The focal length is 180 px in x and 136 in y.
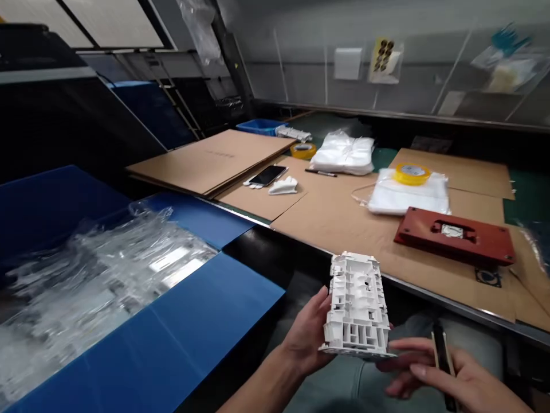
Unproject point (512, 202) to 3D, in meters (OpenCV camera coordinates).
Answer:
(0.697, -0.014, 0.391)

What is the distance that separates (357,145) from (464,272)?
24.84 inches

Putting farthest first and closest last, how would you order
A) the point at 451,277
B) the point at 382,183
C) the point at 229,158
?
1. the point at 229,158
2. the point at 382,183
3. the point at 451,277

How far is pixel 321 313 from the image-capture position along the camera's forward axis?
0.27 m

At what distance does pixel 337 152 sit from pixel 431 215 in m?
0.43

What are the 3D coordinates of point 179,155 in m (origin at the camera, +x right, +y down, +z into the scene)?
(-0.401, -0.296, 0.934)

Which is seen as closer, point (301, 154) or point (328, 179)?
point (328, 179)

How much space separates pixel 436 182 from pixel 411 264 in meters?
0.40

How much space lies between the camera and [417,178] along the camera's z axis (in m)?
0.52

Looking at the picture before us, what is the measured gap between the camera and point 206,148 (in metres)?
0.97

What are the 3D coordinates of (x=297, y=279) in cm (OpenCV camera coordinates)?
(10.1, 43.4, 82.8)

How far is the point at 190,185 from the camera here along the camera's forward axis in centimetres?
69.1

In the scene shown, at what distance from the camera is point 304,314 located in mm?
256

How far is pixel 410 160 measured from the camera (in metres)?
0.63

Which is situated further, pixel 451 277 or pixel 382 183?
pixel 382 183

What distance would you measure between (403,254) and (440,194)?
30.6cm

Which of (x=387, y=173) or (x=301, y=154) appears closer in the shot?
(x=387, y=173)

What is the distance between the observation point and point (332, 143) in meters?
0.75

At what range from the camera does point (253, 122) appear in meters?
1.12

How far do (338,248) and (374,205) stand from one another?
203mm

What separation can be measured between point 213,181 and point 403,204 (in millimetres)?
617

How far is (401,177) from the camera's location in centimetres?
54.1

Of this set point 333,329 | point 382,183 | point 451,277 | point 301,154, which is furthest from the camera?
point 301,154
